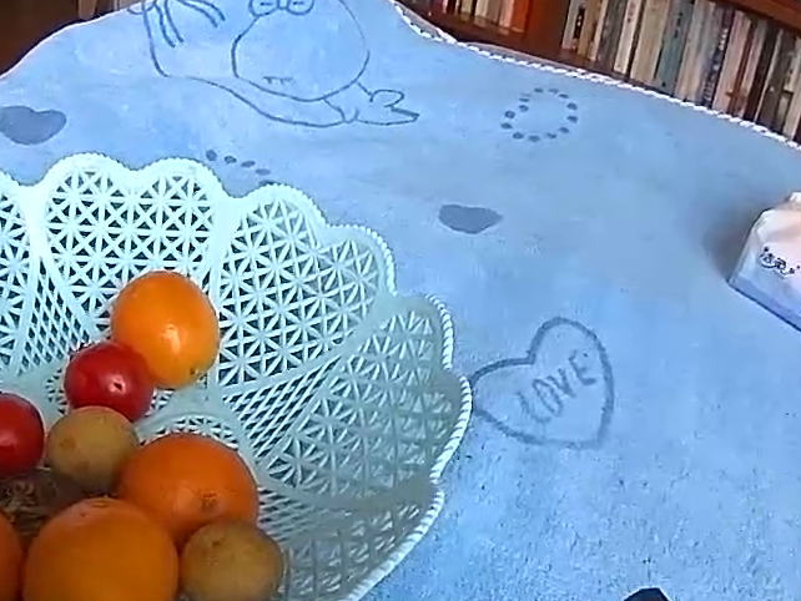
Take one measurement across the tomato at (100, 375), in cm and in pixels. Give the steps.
Real span ≈ 2.9 cm
Opposite edges: (68, 368), (154, 389)
Span in pixels = √((154 − 68)² + (389 − 368)²) = 89 px
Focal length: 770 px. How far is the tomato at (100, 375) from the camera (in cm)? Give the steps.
Distance from the camera = focal length × real span / span in pixels = 770 × 2.9 / 89 = 25.1 cm
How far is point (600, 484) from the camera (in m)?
0.256
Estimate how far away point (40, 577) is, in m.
0.158
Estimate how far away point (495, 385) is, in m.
0.287
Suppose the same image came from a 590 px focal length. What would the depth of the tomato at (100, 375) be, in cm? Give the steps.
Distance from the camera = focal length × real span / span in pixels = 590 × 2.9 / 89 = 19.2 cm
